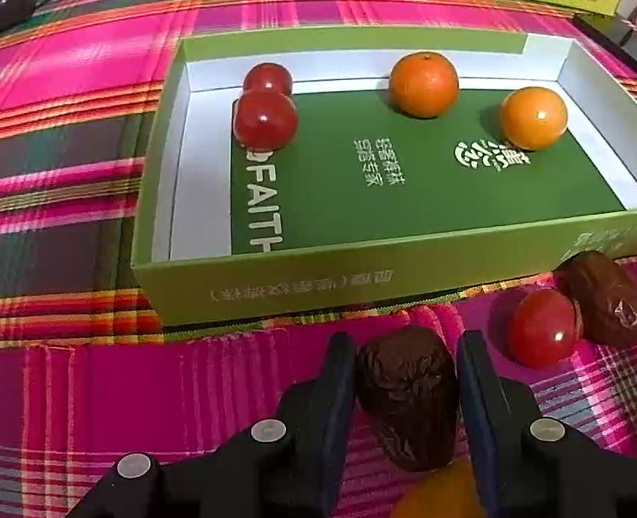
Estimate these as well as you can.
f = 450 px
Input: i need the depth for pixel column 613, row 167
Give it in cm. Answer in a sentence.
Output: From the lens, pixel column 613, row 167 is about 21 cm away.
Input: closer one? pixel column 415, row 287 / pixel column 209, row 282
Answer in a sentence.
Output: Checking pixel column 415, row 287 against pixel column 209, row 282, the one with less depth is pixel column 209, row 282.
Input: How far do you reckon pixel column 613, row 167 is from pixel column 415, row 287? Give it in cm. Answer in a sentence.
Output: Between pixel column 613, row 167 and pixel column 415, row 287, the distance is 15 cm.
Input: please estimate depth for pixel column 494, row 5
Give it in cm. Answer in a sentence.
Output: Seen from the camera, pixel column 494, row 5 lies at a depth of 35 cm.
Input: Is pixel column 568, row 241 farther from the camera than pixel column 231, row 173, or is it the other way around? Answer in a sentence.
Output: Of pixel column 568, row 241 and pixel column 231, row 173, the more remote from the camera is pixel column 231, row 173.
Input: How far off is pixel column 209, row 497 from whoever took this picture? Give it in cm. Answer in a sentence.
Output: In this image, the depth of pixel column 209, row 497 is roughly 7 cm.
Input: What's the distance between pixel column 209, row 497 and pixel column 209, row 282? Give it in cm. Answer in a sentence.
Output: The vector from pixel column 209, row 497 to pixel column 209, row 282 has a length of 8 cm.
